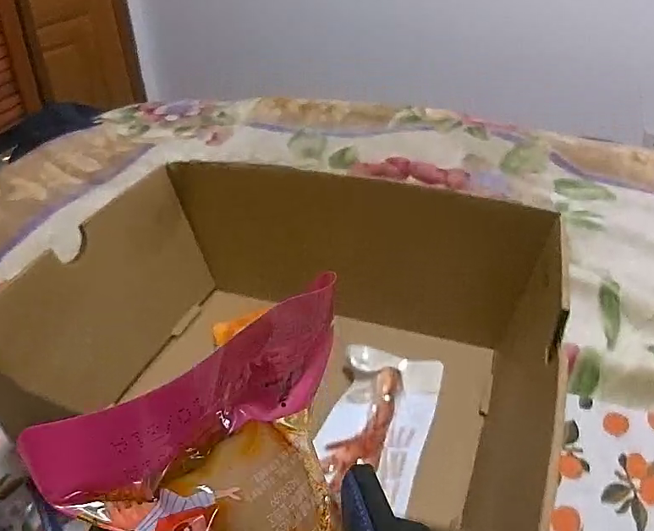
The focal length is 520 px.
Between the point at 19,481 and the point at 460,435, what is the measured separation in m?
0.31

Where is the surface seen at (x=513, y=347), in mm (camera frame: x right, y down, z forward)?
(125, 51, 330)

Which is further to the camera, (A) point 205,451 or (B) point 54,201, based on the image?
(B) point 54,201

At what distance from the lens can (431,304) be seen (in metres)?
0.39

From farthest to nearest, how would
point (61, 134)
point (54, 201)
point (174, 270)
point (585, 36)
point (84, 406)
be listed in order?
1. point (585, 36)
2. point (61, 134)
3. point (54, 201)
4. point (174, 270)
5. point (84, 406)

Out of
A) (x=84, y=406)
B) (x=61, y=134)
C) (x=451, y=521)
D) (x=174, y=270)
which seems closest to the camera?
(x=451, y=521)

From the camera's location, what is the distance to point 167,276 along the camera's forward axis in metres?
0.41

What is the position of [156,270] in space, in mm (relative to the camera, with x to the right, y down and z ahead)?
(-135, 3, 400)

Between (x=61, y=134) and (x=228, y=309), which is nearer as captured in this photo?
(x=228, y=309)

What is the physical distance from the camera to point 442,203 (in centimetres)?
34.7

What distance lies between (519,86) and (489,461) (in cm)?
149.7

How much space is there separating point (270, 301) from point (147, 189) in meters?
0.14

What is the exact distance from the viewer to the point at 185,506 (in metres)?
0.08

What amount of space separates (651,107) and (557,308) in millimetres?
1533

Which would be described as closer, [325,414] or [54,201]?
[325,414]

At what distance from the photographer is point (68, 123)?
2.806ft

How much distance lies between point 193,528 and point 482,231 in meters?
0.31

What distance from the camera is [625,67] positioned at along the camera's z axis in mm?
1328

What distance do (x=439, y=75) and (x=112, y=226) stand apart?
144.6 centimetres

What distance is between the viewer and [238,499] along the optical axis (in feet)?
0.27

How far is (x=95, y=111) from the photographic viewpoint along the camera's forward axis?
963 mm

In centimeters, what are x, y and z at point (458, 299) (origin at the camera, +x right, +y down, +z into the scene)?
(9.8, 2.4, 37.9)

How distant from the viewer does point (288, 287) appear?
1.423 feet
